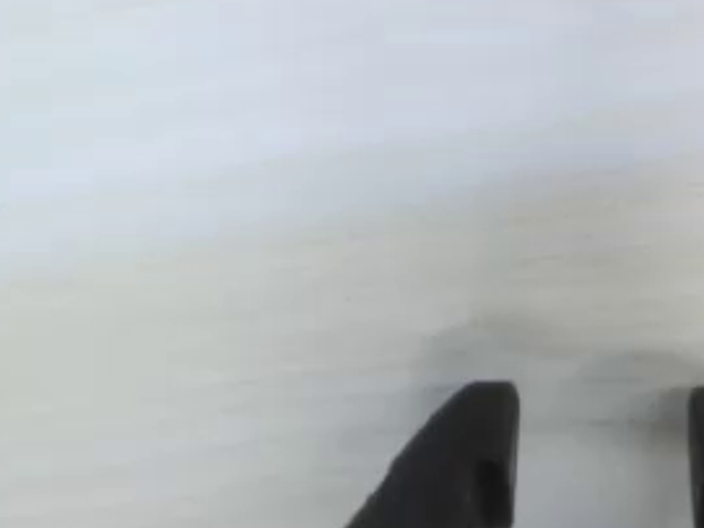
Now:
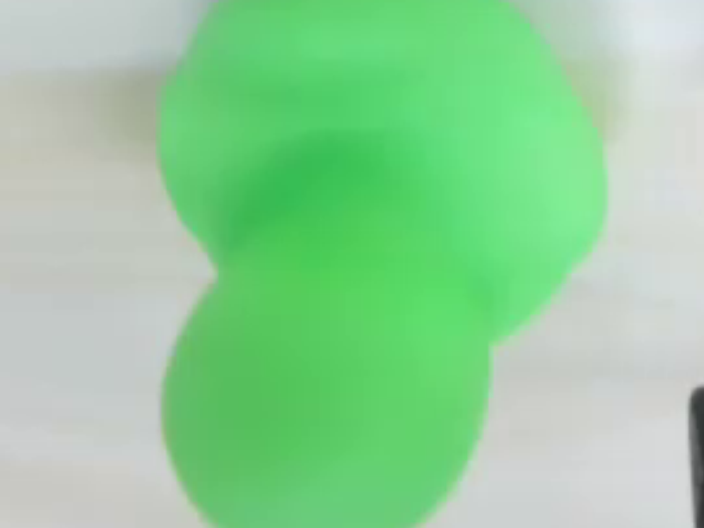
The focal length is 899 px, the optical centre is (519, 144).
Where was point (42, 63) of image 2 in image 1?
out of view
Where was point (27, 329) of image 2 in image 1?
out of view
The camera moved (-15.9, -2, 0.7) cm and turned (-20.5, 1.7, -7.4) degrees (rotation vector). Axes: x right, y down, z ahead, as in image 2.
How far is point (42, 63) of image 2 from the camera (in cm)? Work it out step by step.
Match in image 1: out of view, so can't triangulate
Depth by eye ~ 15.8 cm
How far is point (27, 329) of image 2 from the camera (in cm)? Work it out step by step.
Match in image 1: out of view, so can't triangulate
Depth by eye ~ 17.8 cm
